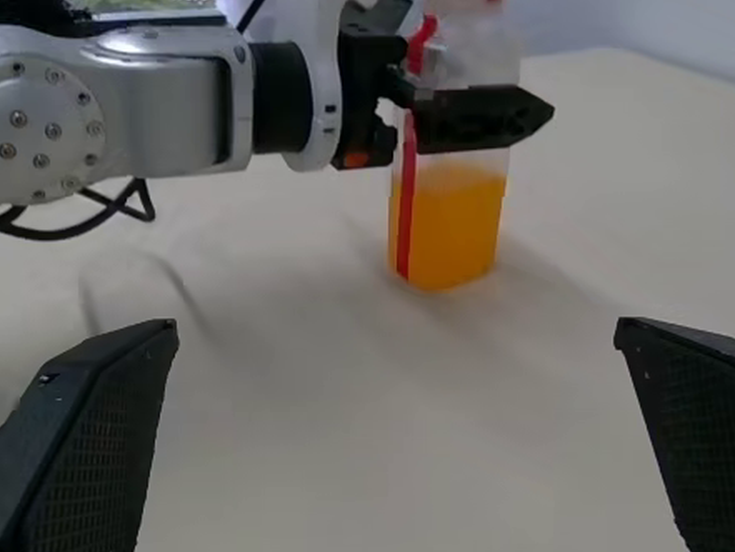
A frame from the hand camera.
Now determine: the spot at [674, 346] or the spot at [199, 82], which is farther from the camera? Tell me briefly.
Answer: I think the spot at [199, 82].
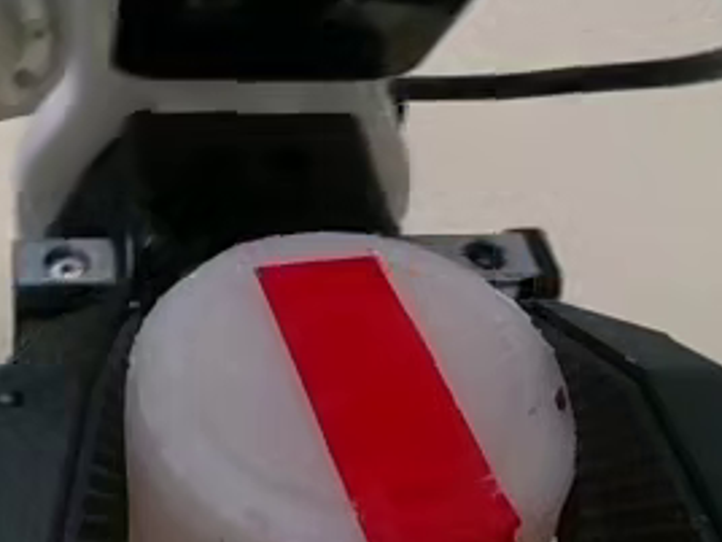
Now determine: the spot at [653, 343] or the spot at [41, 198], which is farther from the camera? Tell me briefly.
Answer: I think the spot at [41, 198].
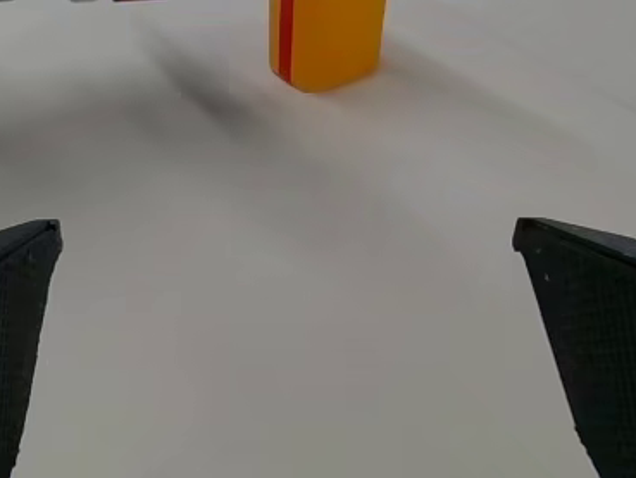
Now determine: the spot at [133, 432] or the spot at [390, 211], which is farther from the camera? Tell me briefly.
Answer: I think the spot at [390, 211].
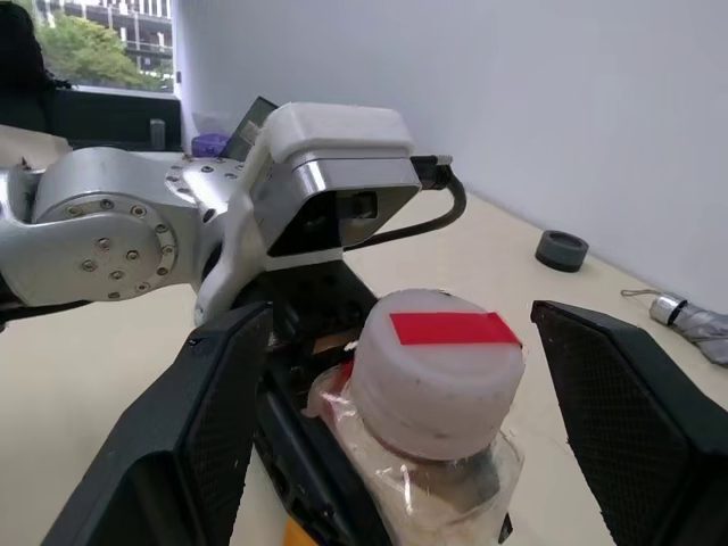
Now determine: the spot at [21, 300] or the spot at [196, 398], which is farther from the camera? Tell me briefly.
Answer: I think the spot at [21, 300].
